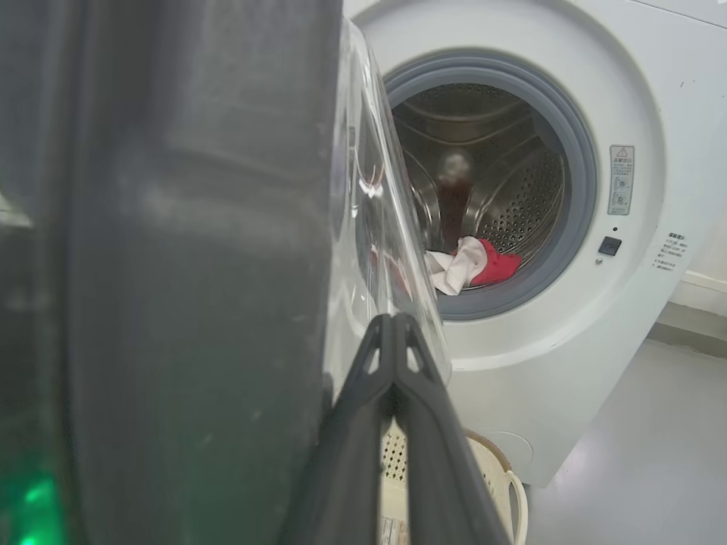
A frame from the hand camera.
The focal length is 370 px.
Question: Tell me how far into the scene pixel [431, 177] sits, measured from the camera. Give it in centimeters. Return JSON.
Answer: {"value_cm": 74.0}

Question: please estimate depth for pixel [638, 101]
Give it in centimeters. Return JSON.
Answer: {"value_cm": 35.6}

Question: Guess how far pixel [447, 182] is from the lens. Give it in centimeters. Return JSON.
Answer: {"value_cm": 73.4}

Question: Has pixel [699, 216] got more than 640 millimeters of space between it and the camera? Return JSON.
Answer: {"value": false}

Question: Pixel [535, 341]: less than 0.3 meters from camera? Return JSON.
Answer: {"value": false}

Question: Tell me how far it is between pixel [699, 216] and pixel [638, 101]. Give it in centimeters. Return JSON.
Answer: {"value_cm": 15.2}

